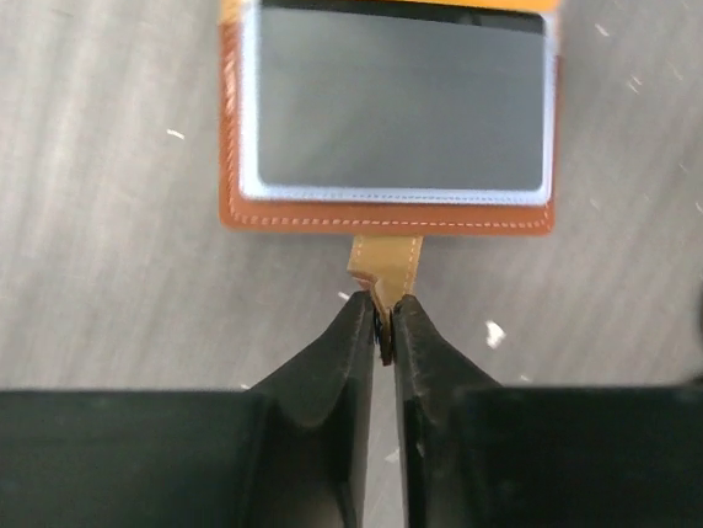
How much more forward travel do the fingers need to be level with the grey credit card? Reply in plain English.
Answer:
5 centimeters or so.
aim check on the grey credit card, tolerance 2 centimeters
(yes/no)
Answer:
No
